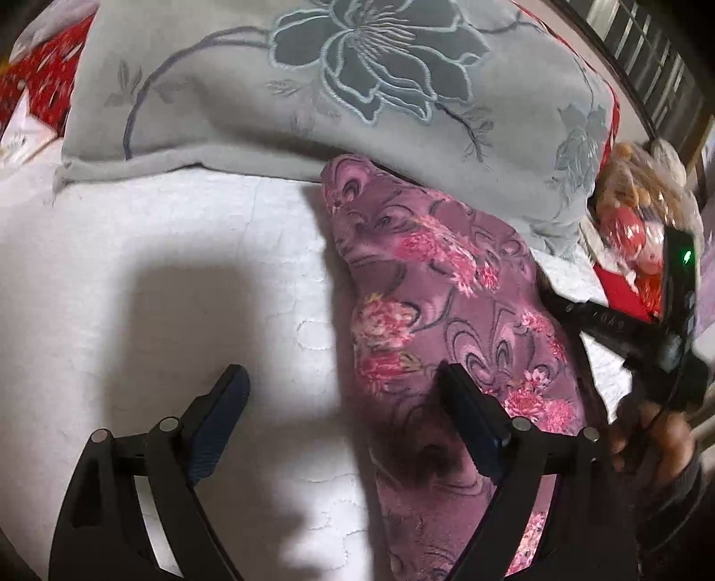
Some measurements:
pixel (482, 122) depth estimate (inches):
8
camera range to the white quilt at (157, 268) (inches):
6
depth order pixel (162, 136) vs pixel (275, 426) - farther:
pixel (162, 136)
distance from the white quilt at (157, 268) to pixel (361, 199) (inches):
5
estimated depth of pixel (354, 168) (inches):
7
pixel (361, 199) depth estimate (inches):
7
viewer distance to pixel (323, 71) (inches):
6
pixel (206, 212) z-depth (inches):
7
